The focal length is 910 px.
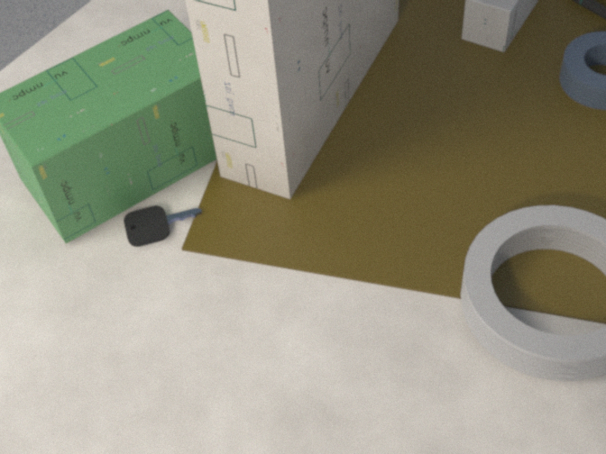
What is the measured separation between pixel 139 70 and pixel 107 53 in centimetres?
2.9

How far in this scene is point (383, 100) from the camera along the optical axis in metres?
0.65

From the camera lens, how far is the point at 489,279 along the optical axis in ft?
1.72

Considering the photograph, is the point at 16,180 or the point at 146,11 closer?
the point at 16,180

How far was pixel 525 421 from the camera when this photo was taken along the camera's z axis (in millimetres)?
498

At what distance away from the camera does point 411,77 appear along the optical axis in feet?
2.17

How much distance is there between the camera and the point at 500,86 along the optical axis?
65.2 centimetres

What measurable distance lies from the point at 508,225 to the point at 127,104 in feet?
0.79

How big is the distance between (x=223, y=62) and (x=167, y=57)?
69mm

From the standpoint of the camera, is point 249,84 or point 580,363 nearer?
point 580,363

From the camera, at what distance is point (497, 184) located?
597mm

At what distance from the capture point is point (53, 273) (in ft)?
1.89

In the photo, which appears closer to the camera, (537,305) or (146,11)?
(537,305)

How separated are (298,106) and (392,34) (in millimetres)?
167

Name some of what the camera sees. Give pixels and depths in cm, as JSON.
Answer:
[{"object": "box", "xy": [108, 125], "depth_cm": 54.4}, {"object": "key", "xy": [152, 224], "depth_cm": 58.9}]

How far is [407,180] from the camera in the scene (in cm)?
60.3

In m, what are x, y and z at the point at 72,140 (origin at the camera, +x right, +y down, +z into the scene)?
(-0.137, -0.051, 0.537)

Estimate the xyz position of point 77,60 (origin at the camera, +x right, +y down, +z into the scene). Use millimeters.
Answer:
(-146, -107, 581)
